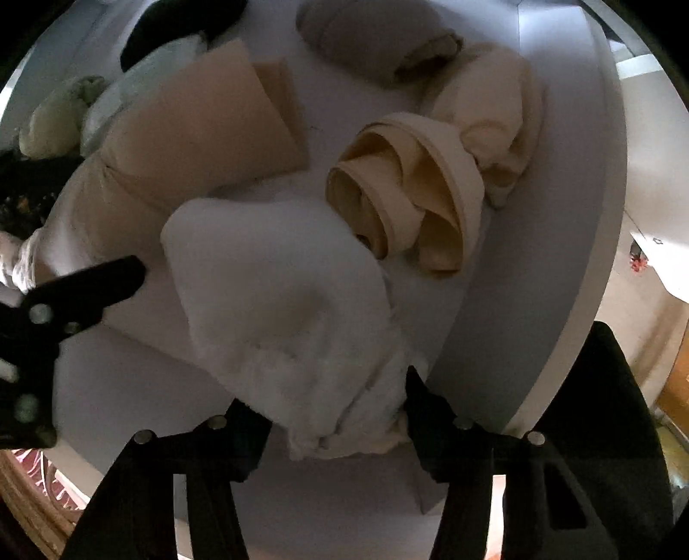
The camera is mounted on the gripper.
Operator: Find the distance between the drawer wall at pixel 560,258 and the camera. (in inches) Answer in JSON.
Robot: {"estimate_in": 3}
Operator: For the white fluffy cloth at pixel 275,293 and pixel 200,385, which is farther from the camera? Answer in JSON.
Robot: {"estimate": "pixel 200,385"}
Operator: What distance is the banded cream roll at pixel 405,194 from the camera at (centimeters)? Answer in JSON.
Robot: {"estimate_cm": 9}
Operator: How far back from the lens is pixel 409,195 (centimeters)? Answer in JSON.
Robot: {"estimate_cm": 9}
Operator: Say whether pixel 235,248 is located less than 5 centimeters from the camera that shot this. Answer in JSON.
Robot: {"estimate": false}
